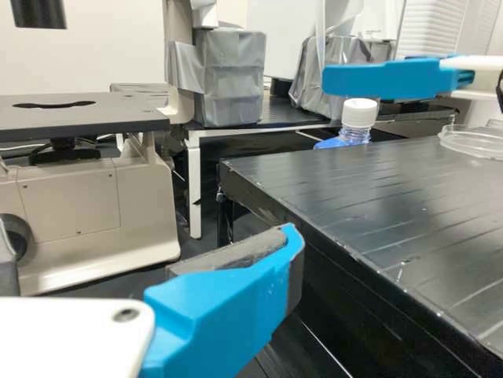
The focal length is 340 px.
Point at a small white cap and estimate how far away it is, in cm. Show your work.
Location: (358, 110)
Endpoints: (343, 113), (376, 113)
Size in the image = 376 - 343 = 33 px
Real size ≈ 3.9 cm
Depth = focal length · real size / size in the image = 340 · 3.9 / 33 = 40.2 cm
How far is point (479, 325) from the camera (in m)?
0.14
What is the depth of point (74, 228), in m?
0.38
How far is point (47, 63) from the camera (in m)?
0.88
